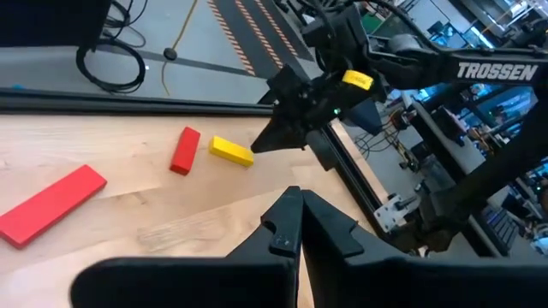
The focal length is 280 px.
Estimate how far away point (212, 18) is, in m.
2.689
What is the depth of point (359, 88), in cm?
37.3
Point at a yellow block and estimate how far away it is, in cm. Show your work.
Pixel: (227, 150)
Edge pixels: (210, 143), (253, 160)
Size in the image = sqrt((253 - 210)^2 + (160 - 143)^2) = 46 px
Real size ≈ 7.8 cm
Depth = focal length * real size / size in the image = 280 * 7.8 / 46 = 47.5 cm
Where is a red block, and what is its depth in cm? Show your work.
Pixel: (38, 213)
Edge pixels: (41, 192), (61, 218)
Size in the image = sqrt((61 - 41)^2 + (218 - 192)^2) = 33 px
Real size ≈ 3.1 cm
Depth = focal length * real size / size in the image = 280 * 3.1 / 33 = 26.3 cm
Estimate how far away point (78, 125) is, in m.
0.325
